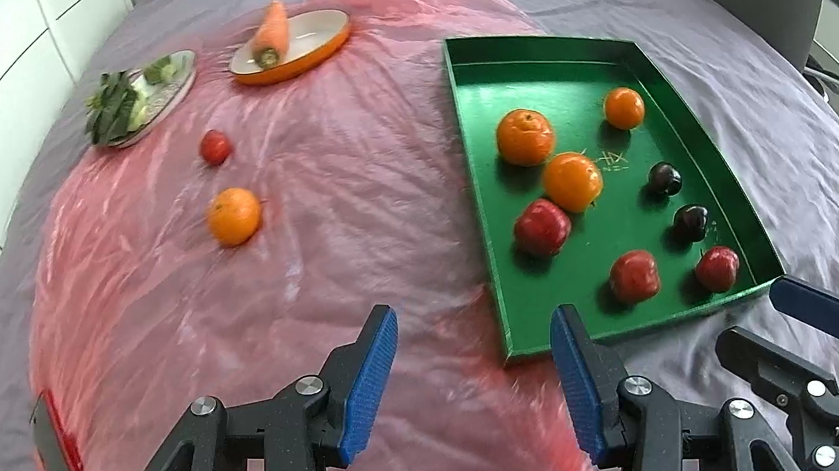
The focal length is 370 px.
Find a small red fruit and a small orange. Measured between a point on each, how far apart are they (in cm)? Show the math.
Small red fruit: at (541, 231), depth ≈ 22.3 cm
Small orange: at (571, 177), depth ≈ 24.1 cm
Offset in the image plane ≈ 4.3 cm
Depth offset = 24.1 - 22.3 = 1.8 cm
Distance = √(offset in the image plane² + depth offset²) = √(4.3² + 1.8²) = 4.7 cm
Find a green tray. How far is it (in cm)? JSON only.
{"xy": [561, 78], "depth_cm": 35.7}
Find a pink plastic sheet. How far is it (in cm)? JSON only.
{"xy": [173, 321], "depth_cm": 20.6}
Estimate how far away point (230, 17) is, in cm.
48.1
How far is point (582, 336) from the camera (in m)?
0.099
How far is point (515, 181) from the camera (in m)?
0.277
